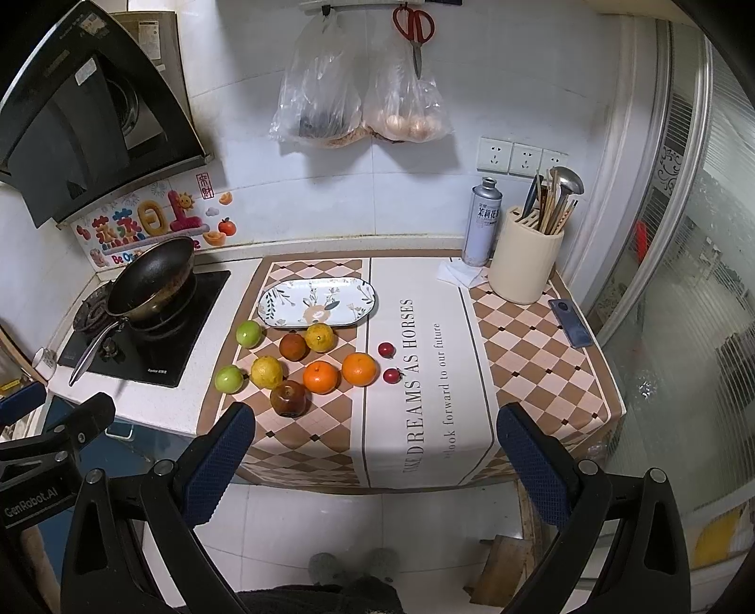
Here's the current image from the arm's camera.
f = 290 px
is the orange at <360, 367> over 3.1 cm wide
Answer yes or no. yes
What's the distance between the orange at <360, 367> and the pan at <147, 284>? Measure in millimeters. 698 mm
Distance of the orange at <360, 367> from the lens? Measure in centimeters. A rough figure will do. 51 cm
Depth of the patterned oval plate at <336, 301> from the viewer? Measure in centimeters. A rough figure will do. 68 cm
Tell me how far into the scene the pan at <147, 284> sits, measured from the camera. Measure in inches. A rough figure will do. 26 in
